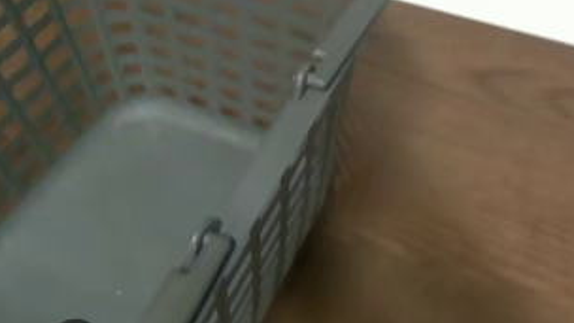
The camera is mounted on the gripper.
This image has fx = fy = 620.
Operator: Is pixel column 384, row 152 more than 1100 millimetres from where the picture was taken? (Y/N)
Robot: N
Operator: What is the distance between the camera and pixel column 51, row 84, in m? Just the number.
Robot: 0.556
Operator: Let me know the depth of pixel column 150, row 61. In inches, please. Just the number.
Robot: 23.5
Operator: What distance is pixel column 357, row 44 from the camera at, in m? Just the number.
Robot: 0.325
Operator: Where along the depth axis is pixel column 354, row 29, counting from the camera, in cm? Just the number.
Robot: 32.1
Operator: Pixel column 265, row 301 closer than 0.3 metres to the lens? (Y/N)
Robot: N
